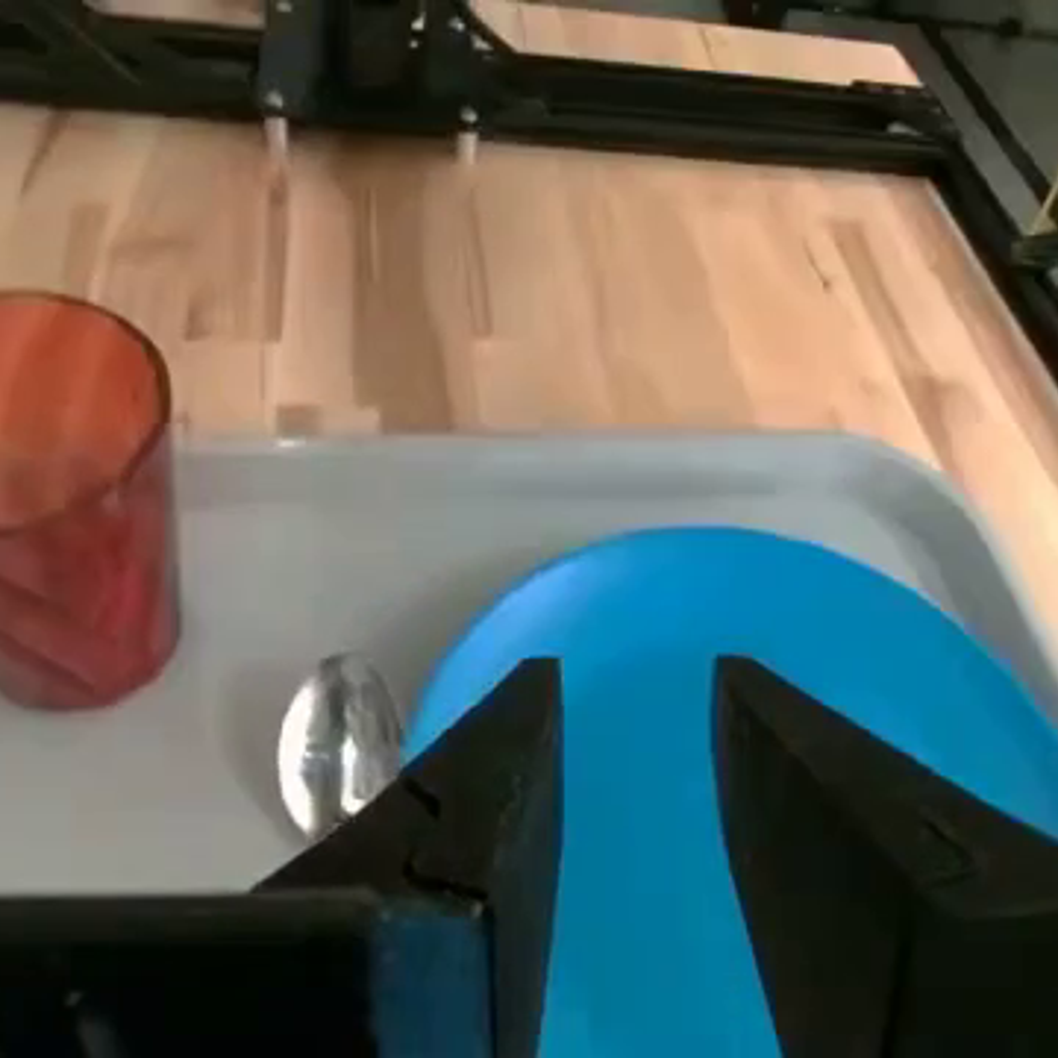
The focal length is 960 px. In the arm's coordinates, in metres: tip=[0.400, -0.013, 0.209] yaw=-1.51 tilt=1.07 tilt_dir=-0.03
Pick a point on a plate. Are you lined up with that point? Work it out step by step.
Plate: at (668, 598)
Going straight down, the gripper lands: below the image
Gap right in the image ≈ 0.062 m
Gap up in the image ≈ 0.159 m
Image right, in the arm's axes = (cos(yaw), sin(yaw)) = (cos(-1.51), sin(-1.51)) = (0.061, -0.998)
Image up, in the arm's axes = (-sin(yaw), cos(yaw)) = (0.998, 0.061)
Move = gap right × image right + gap up × image up = 0.062 × (0.061, -0.998) + 0.159 × (0.998, 0.061) = (0.162, -0.052) m
Goal = tip + move = (0.400, -0.013) + (0.162, -0.052) = (0.562, -0.065) m
Distance to move = √(0.162² + (-0.052)²) = 0.170 m
Lined up (within 0.02 m)? 0.170 ≥ 0.02, so no
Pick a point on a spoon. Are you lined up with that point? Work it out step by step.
Spoon: at (342, 730)
Going straight down, the gripper lands: below the image
Gap right in the image ≈ -0.052 m
Gap up in the image ≈ 0.091 m
Image right, in the arm's axes = (cos(yaw), sin(yaw)) = (cos(-1.51), sin(-1.51)) = (0.061, -0.998)
Image up, in the arm's axes = (-sin(yaw), cos(yaw)) = (0.998, 0.061)
Move = gap right × image right + gap up × image up = -0.052 × (0.061, -0.998) + 0.091 × (0.998, 0.061) = (0.088, 0.057) m
Goal = tip + move = (0.400, -0.013) + (0.088, 0.057) = (0.488, 0.044) m
Distance to move = √(0.088² + 0.057²) = 0.105 m
Lined up (within 0.02 m)? 0.105 ≥ 0.02, so no
